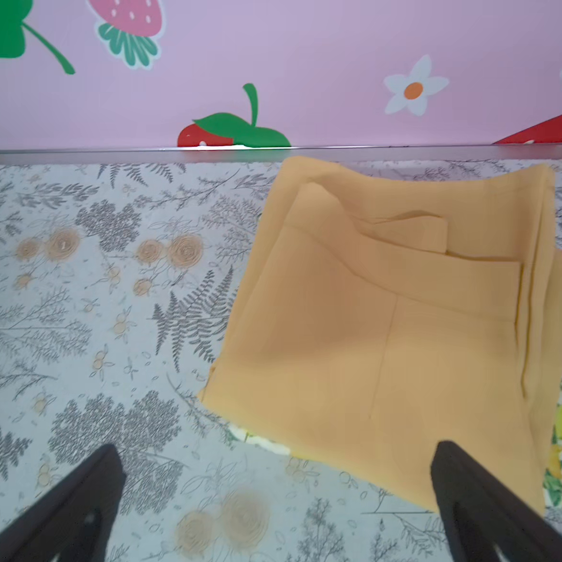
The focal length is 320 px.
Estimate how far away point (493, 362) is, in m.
0.224
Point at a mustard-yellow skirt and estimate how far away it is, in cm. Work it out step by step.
Position in the image: (371, 323)
Endpoints: (381, 488), (403, 181)
Size in the image = sqrt((403 - 381)**2 + (488 - 181)**2) = 308 px
Real size ~ 23.1 cm
Depth = focal length * real size / size in the image = 320 * 23.1 / 308 = 24.0 cm
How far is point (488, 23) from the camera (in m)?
0.279
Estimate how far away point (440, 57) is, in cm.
30.7
